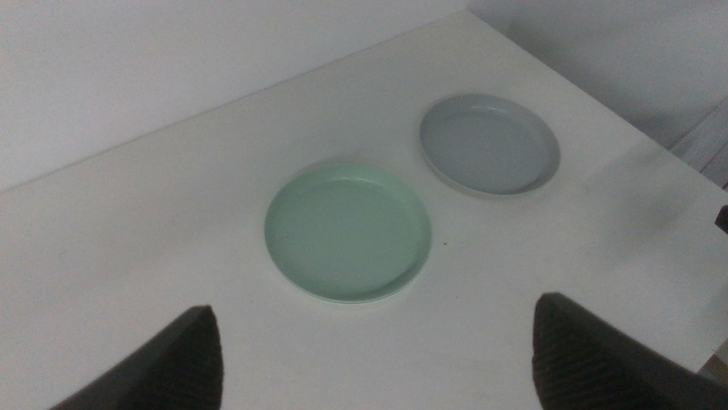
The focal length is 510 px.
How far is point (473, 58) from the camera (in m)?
0.847
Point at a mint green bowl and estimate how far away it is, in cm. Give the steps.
Pixel: (348, 231)
Endpoints: (264, 232), (430, 232)
Size in pixels = 430 − 264 = 166 px
Real size ≈ 19.1 cm
Distance = focal length × real size / size in pixels = 510 × 19.1 / 166 = 58.7 cm
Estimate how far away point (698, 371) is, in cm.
51.9
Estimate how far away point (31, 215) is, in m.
0.582
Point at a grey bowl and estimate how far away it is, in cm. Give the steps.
Pixel: (489, 144)
Endpoints: (419, 130), (560, 158)
Size in pixels = √((560 − 419)² + (158 − 130)²) = 144 px
Real size ≈ 19.0 cm
Distance = focal length × real size / size in pixels = 510 × 19.0 / 144 = 67.3 cm
